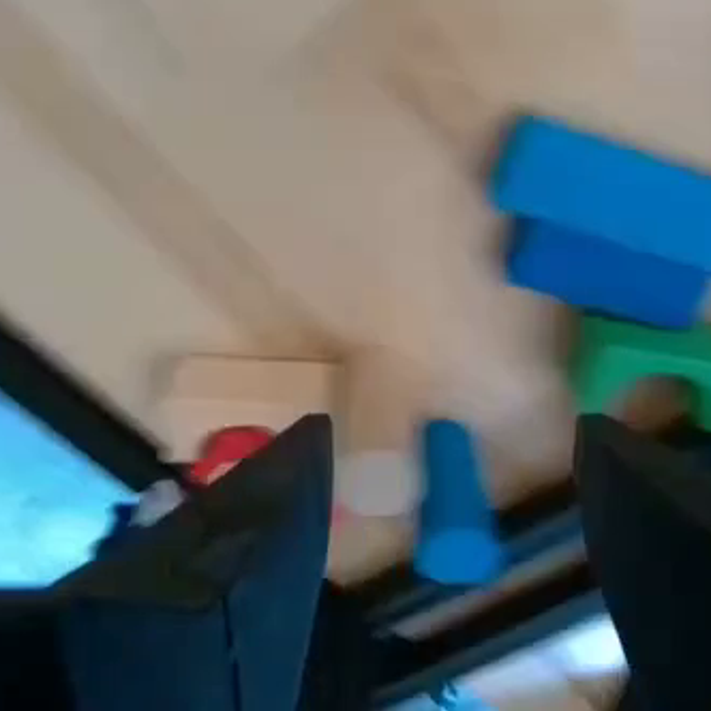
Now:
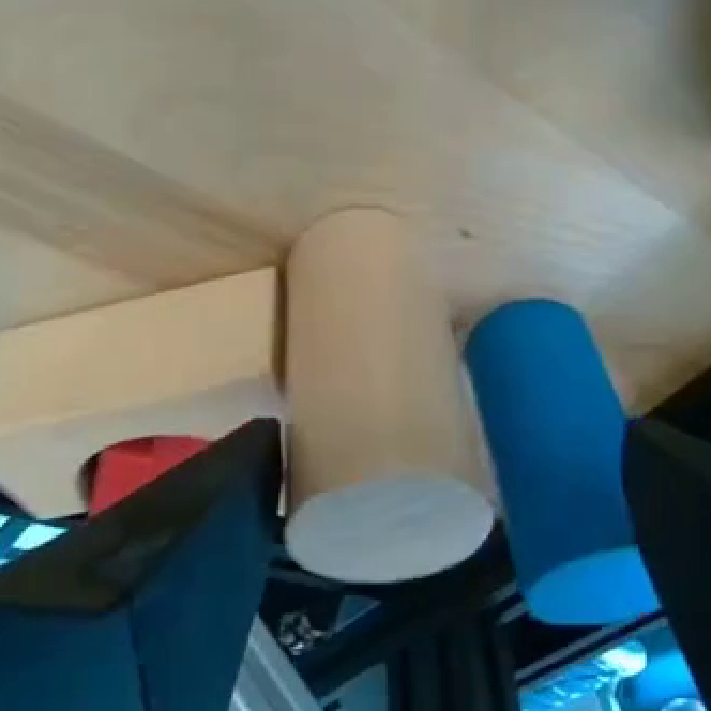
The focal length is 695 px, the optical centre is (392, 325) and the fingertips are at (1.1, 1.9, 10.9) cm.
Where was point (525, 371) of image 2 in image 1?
[446, 451]
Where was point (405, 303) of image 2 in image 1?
[397, 403]
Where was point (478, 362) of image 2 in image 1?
[429, 440]
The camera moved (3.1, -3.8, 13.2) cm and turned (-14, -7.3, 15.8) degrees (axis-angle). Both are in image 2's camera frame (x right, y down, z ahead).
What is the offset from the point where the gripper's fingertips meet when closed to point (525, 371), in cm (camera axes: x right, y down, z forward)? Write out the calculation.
In image 1: (446, 451)
Lens distortion: small
Without the rotation = (446, 451) rotated by (14, 7.3, -15.8) degrees = (544, 251)
Disparity in y = 251 − 371 = -120 px
Pixels from centre = 251 − 325 = -74 px
Depth = (focal length × move down − pixels from centre × move ahead) / disparity = (695 × (-3.8) − (-74) × 13.2) / (-120) = (-2641 − (-976.8)) / (-120) = -1664.2 / (-120) = 13.9 cm
Right of the camera = (x − centre x) × depth / focal length = (525 − 392) × 13.9 / 695 = 2.7 cm
Down from the camera = (y − centre y) × depth / focal length = (371 − 325) × 13.9 / 695 = 0.9 cm
Offset = (right, down, depth) − fingertips = (2.7, 0.9, 13.9) − (1.1, 1.9, 10.9) = (1.6, -1.0, 3.0) cm
Would the fingertips close on that exact spot? no
